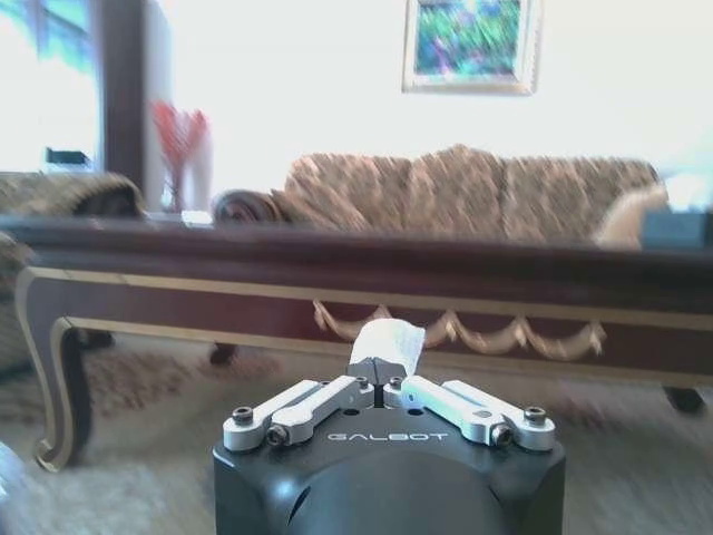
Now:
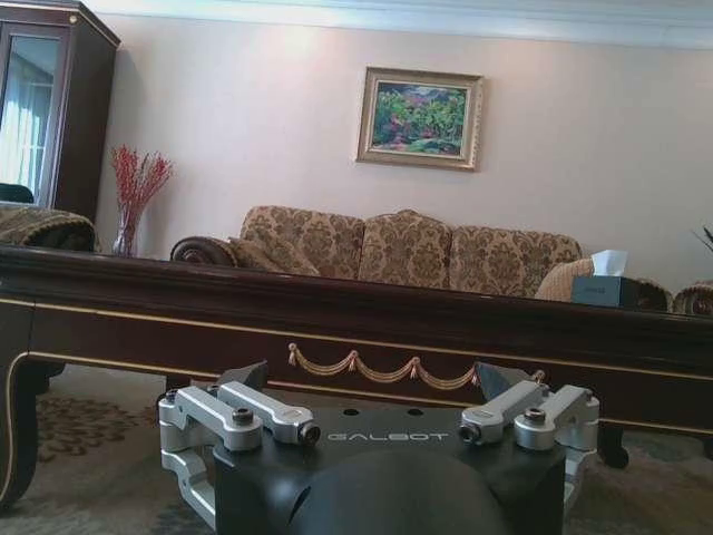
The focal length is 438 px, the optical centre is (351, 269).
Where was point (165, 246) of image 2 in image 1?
[209, 200]
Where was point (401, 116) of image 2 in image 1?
[446, 38]
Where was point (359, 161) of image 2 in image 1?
[403, 91]
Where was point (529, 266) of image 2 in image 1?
[594, 197]
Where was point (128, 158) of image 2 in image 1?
[167, 113]
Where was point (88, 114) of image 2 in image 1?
[124, 70]
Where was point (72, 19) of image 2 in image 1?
out of view
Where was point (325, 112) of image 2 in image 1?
[363, 41]
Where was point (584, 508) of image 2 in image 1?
[648, 463]
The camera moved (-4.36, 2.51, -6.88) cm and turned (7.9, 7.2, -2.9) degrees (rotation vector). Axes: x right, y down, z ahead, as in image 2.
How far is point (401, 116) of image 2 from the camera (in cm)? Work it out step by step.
Same point in image 1: (446, 38)
Lens distortion: small
Without the rotation = (446, 38) rotated by (-7.9, -7.2, 2.9) degrees = (395, 117)
Disparity in x = 395 - 401 = -6 px, too small to triangulate
Depth by eye ≈ 289.6 cm
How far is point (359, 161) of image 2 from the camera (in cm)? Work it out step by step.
Same point in image 1: (403, 91)
Lens distortion: small
Without the rotation = (403, 91) rotated by (-7.9, -7.2, 2.9) degrees = (354, 160)
Disparity in x = 354 - 359 = -5 px, too small to triangulate
Depth by eye ≈ 290.8 cm
